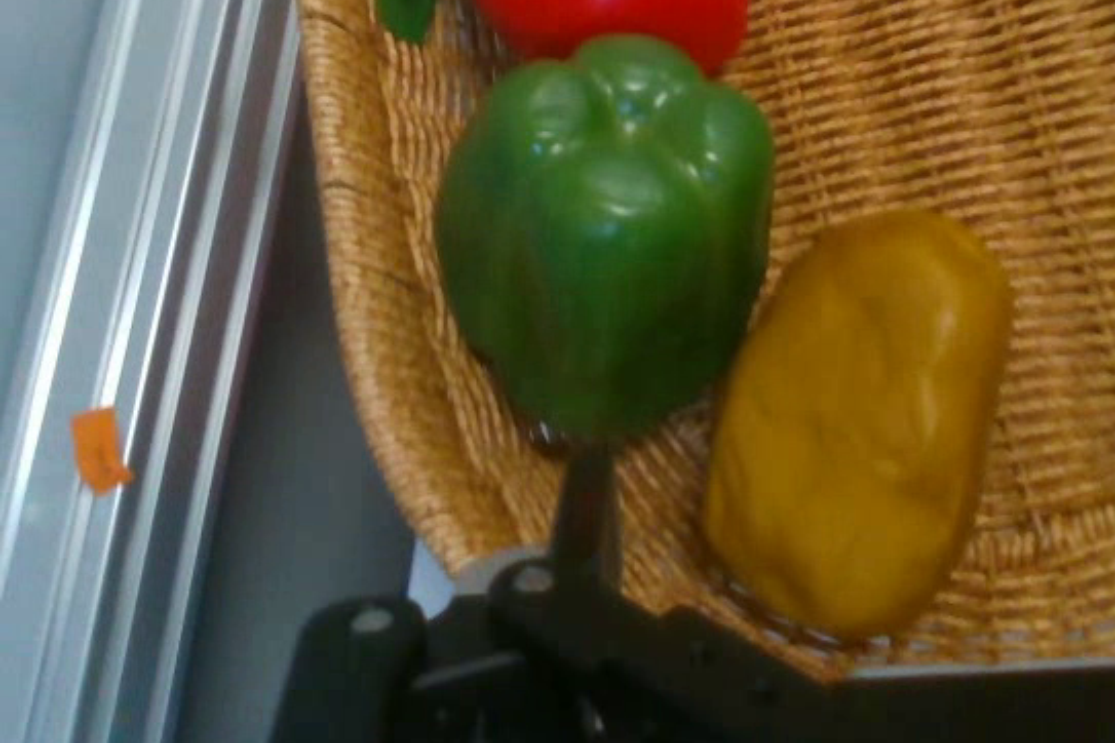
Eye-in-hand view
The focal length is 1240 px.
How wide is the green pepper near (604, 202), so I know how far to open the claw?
Around 73mm, I'd say.
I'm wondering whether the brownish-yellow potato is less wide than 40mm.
No.
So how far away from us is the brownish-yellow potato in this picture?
255mm or so.
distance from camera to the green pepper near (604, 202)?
It's roughly 244mm from the lens.
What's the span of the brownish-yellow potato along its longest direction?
89mm or so.
